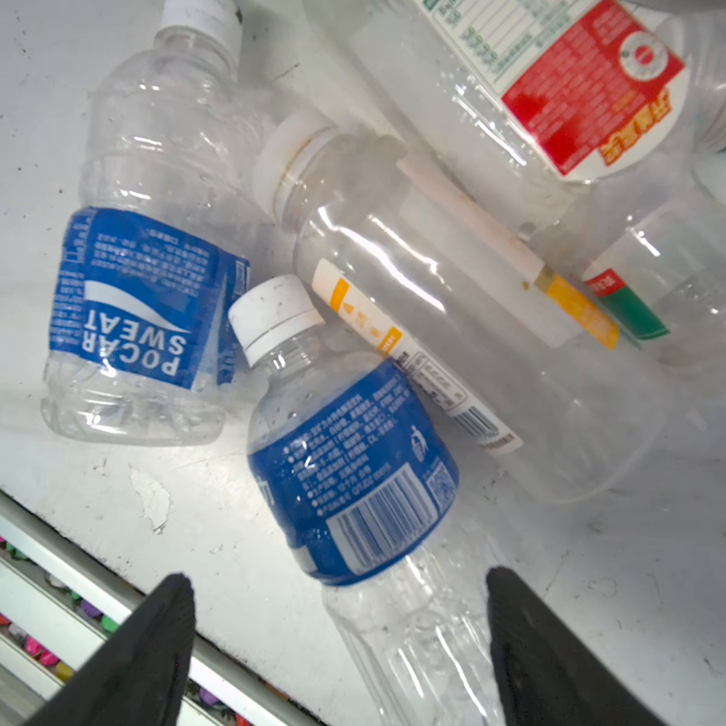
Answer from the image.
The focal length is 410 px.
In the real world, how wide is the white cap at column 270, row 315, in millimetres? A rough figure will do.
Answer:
20
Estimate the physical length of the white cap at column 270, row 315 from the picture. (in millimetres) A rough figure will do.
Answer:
28
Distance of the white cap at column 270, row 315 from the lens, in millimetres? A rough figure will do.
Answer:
140
